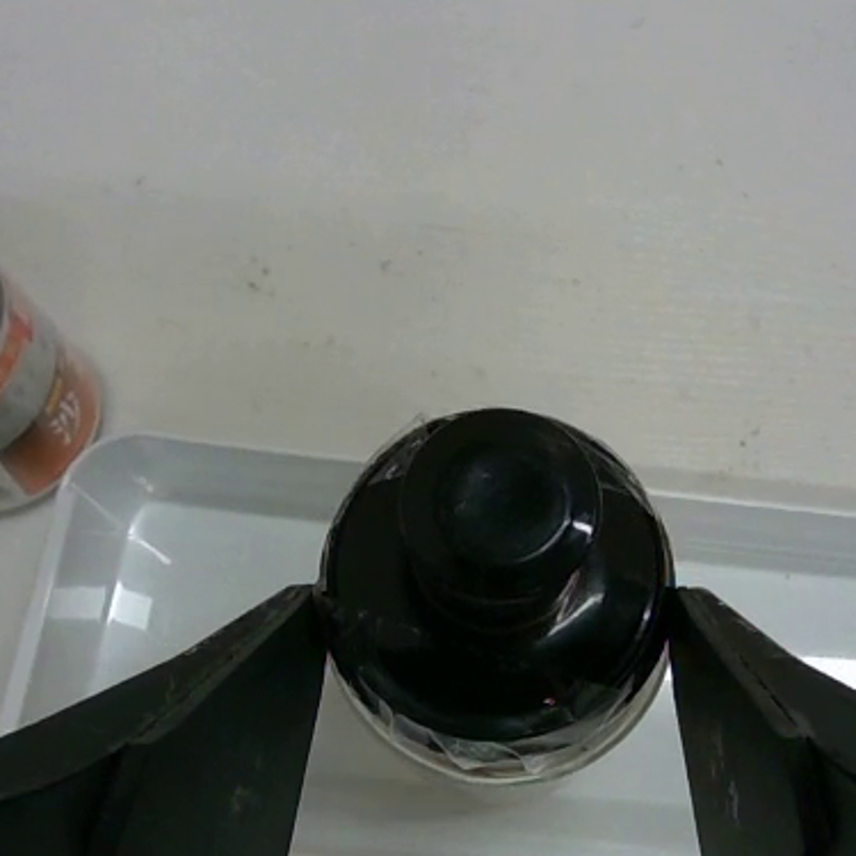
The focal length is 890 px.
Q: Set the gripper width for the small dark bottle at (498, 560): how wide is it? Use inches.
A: Roughly 2.0 in
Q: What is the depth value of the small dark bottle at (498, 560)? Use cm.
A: Roughly 10.9 cm
